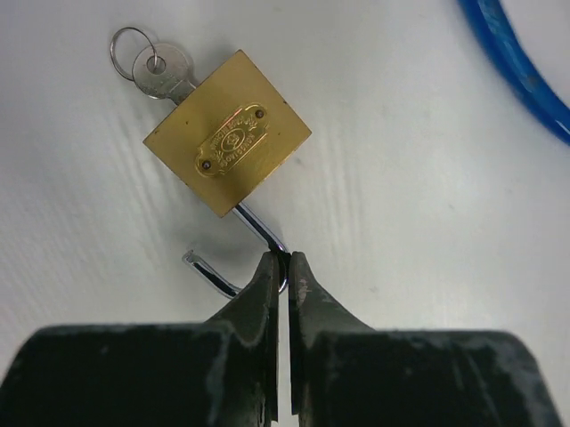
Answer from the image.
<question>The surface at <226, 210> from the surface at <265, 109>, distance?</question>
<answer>3.8 cm</answer>
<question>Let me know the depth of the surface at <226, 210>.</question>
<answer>12.6 cm</answer>
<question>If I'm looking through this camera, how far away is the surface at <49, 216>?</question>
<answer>13.7 cm</answer>
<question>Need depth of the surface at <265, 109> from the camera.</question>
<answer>11.8 cm</answer>
